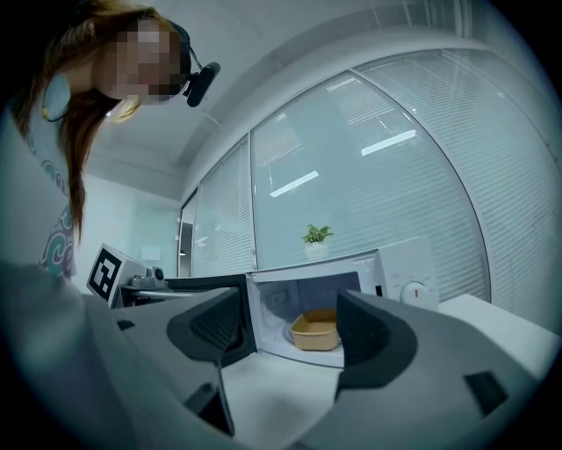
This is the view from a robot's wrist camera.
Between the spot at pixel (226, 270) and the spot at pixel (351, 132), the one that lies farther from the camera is the spot at pixel (226, 270).
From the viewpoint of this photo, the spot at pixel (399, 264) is 15.1 cm away.
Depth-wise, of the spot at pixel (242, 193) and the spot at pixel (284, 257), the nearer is the spot at pixel (284, 257).
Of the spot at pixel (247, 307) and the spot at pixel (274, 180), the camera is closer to the spot at pixel (247, 307).
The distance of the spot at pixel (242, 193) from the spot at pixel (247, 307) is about 84.0 cm.
